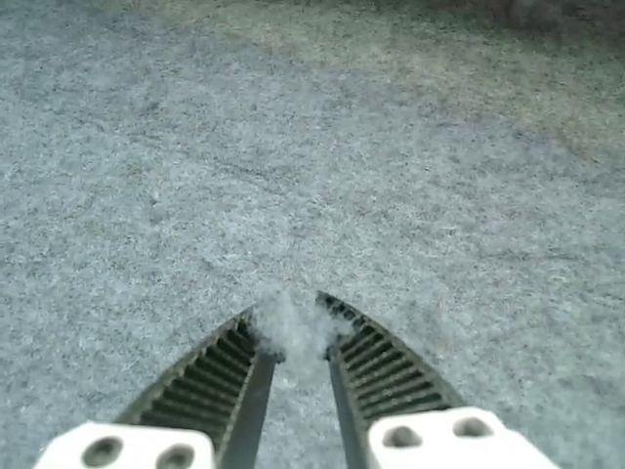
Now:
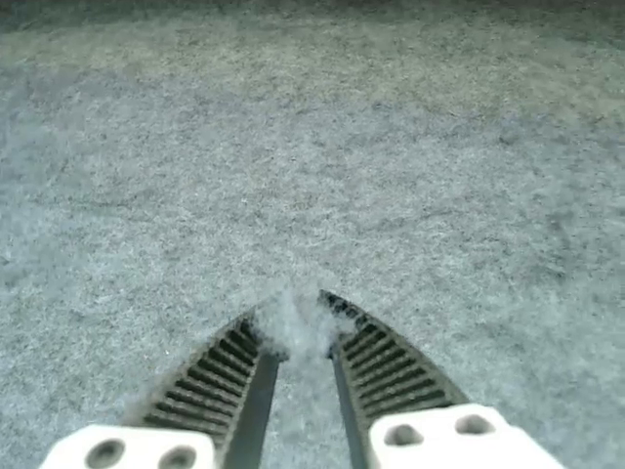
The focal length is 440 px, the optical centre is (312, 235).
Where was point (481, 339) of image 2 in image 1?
[586, 392]
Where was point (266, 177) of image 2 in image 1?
[397, 179]
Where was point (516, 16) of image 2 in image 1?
out of view
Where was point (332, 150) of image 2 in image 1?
[466, 168]
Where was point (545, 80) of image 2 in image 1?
out of view
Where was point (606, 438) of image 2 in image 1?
out of view
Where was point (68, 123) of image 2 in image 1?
[223, 88]
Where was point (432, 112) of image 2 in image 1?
[576, 152]
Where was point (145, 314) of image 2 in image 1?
[266, 280]
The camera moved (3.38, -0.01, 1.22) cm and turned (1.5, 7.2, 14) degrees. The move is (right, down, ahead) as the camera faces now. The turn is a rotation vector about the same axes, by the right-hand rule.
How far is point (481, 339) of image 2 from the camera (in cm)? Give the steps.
Same point in image 1: (586, 392)
Lens distortion: small
With the camera's turn undone = (586, 392) rotated by (-1.5, -7.2, -14) degrees = (545, 333)
Parallax in x = 545 − 481 = 64 px
Pixels from centre = 545 − 312 = 233 px
Depth = (focal length × move right − pixels from centre × move ahead) / parallax = (440 × 3.38 − 233 × 1.22) / 64 = (1487.2 − 284.26) / 64 = 1202.94 / 64 = 18.8 cm
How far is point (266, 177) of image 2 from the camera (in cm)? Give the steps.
Same point in image 1: (397, 179)
Lens distortion: small
With the camera's turn undone = (397, 179) rotated by (-1.5, -7.2, -14) degrees = (327, 179)
Parallax in x = 327 − 266 = 61 px
Pixels from centre = 327 − 312 = 15 px
Depth = (focal length × move right − pixels from centre × move ahead) / parallax = (440 × 3.38 − 15 × 1.22) / 61 = (1487.2 − 18.3) / 61 = 1468.9 / 61 = 24.1 cm
